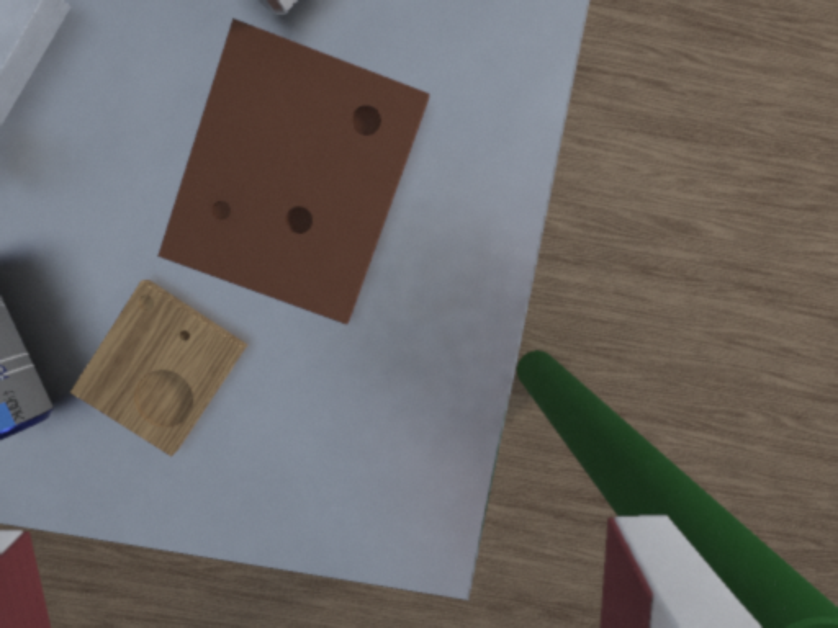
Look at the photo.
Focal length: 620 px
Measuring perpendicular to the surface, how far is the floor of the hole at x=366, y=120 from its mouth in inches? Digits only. 0.3
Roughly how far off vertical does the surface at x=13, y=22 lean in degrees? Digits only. 90
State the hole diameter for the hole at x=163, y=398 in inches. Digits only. 1.5
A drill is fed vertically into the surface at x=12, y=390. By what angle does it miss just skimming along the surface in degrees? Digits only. 18
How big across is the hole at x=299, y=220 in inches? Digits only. 0.7
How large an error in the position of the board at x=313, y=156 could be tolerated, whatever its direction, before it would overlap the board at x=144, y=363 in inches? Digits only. 0.8
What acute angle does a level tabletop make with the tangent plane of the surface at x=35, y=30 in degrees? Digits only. 89
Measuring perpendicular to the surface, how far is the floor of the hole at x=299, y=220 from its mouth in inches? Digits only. 0.3
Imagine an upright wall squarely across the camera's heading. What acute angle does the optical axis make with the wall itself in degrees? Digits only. 7
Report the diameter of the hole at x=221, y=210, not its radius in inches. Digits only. 0.5
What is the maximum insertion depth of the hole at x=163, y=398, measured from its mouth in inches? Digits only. 0.2
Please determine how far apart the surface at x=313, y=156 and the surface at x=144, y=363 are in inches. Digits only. 6.7
